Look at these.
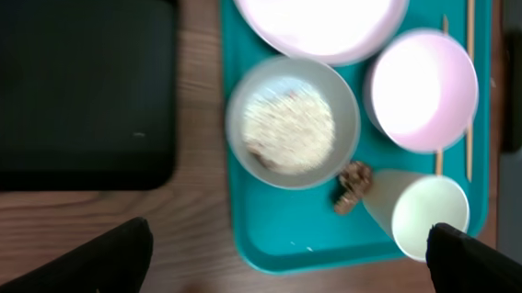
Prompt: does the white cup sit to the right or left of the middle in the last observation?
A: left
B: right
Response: B: right

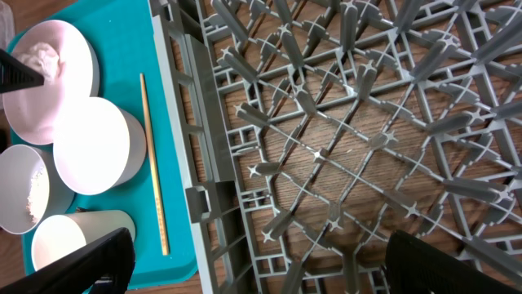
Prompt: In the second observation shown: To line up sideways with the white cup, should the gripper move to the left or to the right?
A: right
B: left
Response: B: left

